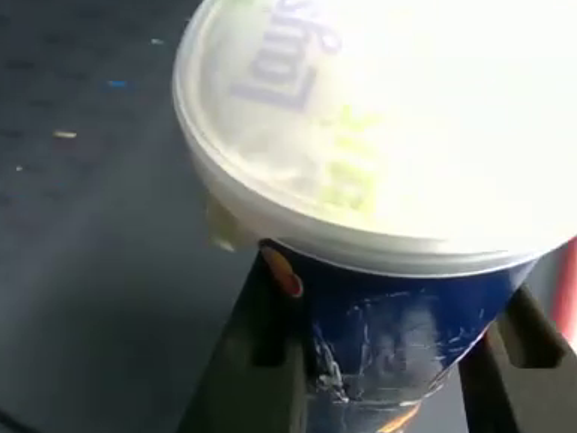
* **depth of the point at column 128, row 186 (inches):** 12.7
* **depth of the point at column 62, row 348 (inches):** 10.3
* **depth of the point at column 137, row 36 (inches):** 13.5
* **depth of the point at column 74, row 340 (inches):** 10.3
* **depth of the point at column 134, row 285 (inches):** 11.0
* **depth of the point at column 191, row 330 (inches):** 10.3
